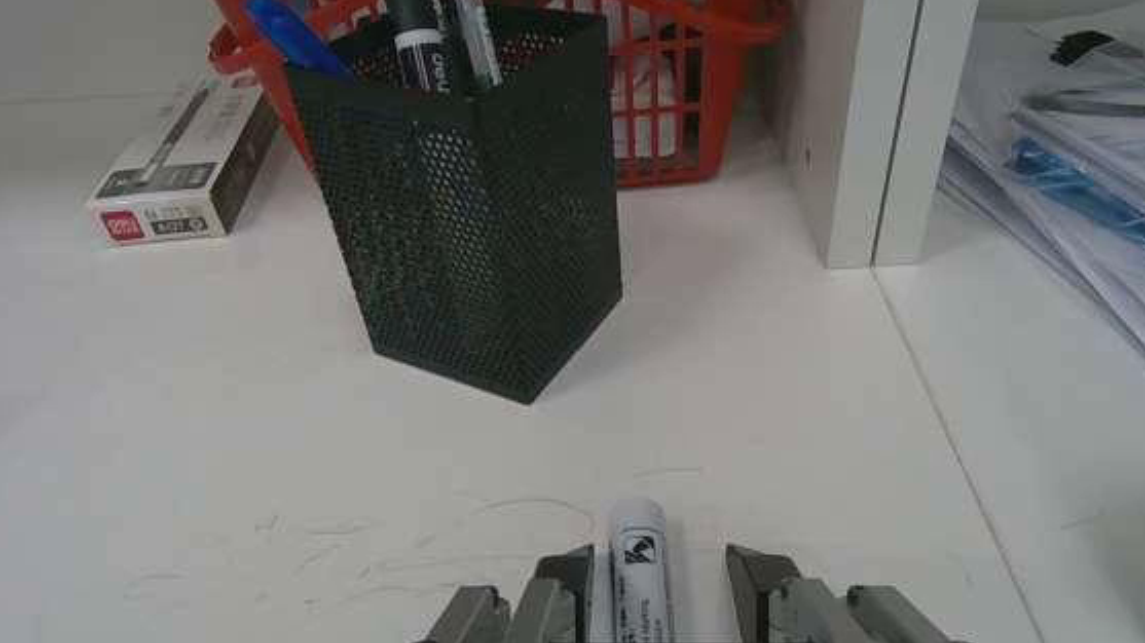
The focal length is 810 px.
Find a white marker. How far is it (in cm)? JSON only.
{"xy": [640, 568], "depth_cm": 20.4}
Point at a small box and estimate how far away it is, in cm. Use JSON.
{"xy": [183, 179], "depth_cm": 35.8}
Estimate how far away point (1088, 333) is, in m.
0.28
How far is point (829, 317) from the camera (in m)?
0.30
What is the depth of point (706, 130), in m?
0.35
